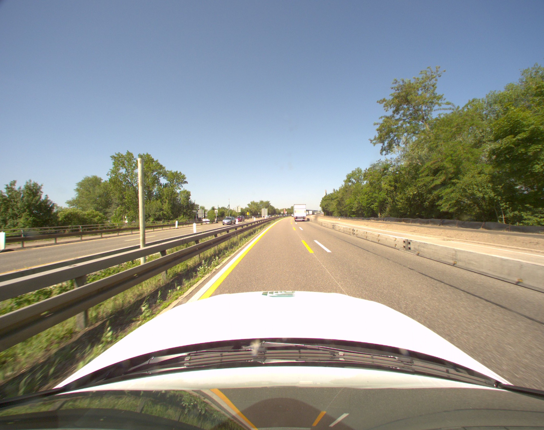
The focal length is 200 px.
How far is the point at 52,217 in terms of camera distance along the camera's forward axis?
2231 centimetres

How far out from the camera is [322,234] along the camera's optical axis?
1470cm

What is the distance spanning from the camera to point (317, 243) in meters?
10.3

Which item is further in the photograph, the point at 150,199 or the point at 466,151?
the point at 150,199

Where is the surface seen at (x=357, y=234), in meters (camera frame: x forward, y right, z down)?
(13.07, 5.27, 1.31)

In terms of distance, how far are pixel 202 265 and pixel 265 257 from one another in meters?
2.27

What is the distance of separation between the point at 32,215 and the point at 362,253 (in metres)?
31.5

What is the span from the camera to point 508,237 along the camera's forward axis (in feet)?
30.8

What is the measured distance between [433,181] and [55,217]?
39734 mm

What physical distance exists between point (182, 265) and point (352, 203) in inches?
1665

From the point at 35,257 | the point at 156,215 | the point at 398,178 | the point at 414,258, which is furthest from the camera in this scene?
the point at 156,215

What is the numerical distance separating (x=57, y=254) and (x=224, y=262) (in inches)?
469

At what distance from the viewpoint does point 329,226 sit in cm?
2121

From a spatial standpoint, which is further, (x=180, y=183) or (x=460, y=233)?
(x=180, y=183)

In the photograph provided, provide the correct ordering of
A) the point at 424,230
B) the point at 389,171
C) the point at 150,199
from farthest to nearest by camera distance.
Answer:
the point at 150,199
the point at 389,171
the point at 424,230

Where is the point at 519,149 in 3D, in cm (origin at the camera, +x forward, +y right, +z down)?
(1177, 1408, -365)

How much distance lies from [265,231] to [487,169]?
18270 mm

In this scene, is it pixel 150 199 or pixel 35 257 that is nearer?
pixel 35 257

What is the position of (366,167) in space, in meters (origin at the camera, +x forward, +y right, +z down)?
(33.53, 14.99, -7.48)

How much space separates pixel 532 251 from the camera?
753 cm

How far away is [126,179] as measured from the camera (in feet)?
160

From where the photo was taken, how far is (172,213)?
4919cm

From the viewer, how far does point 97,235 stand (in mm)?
22982
